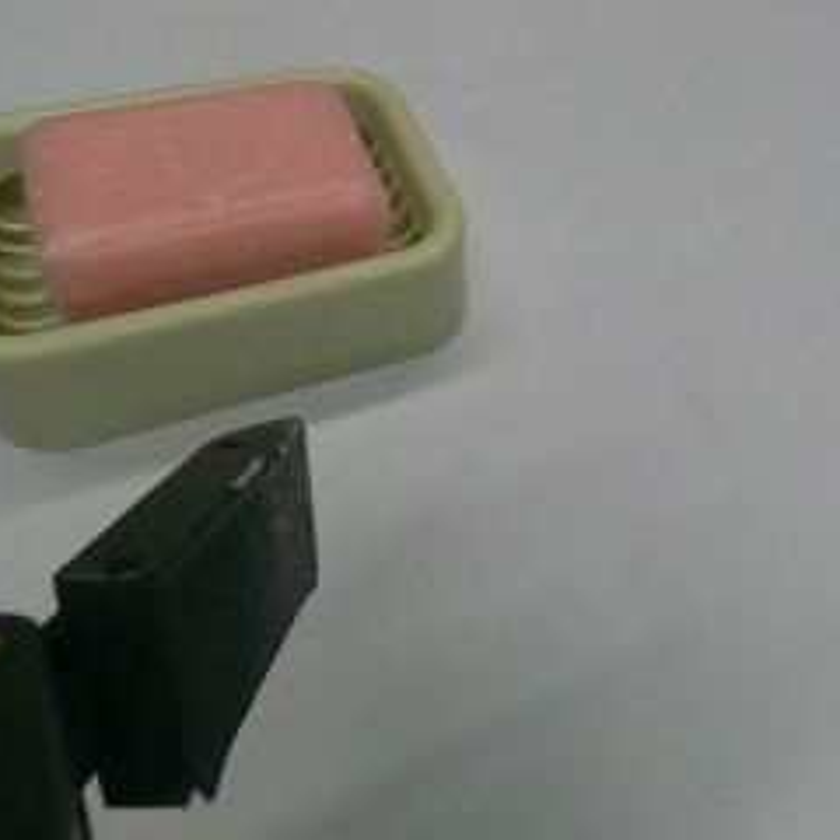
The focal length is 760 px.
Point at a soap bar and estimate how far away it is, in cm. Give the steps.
Position in the image: (204, 194)
Opposite edges: (33, 226), (369, 158)
Size in pixels = sqrt((369 - 33)**2 + (226 - 158)**2) = 343 px
Real size ~ 7.4 cm
Distance = focal length * real size / size in pixels = 760 * 7.4 / 343 = 16.4 cm
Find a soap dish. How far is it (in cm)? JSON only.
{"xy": [71, 383], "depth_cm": 16.5}
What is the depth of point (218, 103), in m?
0.186
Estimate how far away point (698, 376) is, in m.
0.215
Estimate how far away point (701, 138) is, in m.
0.276
